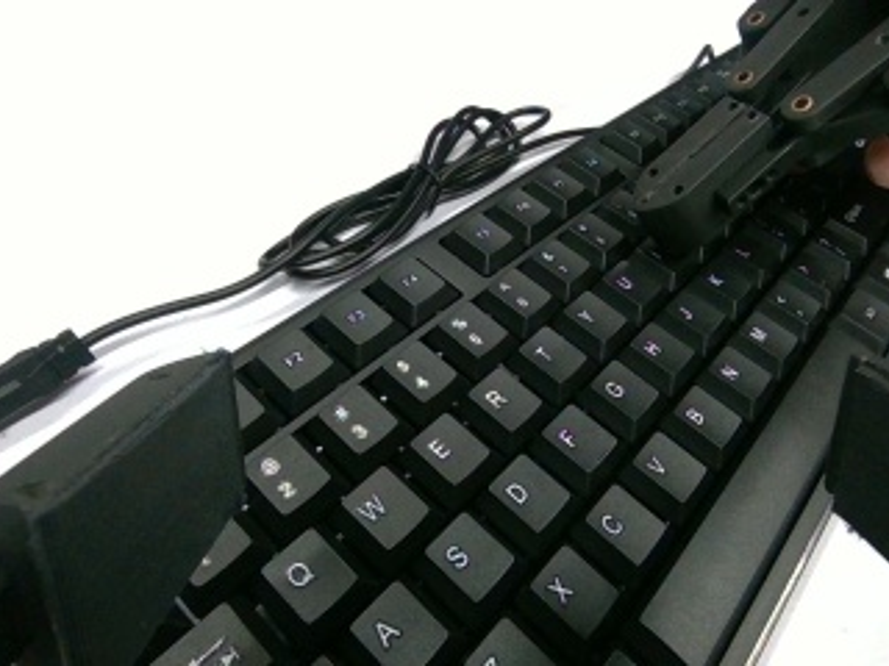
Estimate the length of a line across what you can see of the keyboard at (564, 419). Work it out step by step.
Actual size ≈ 13.1 cm
Endpoints: (323, 299), (810, 543)
Size in pixels = √((810 − 323)² + (543 − 299)²) = 545 px
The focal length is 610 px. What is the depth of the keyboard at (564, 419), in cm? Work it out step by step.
Depth = focal length × actual size / size in pixels = 610 × 13.1 / 545 = 14.7 cm
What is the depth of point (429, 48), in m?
0.296
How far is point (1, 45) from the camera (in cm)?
25.3
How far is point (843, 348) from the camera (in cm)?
17.1
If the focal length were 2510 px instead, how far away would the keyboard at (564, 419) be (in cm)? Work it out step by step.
Depth = focal length × actual size / size in pixels = 2510 × 13.1 / 545 = 60.3 cm
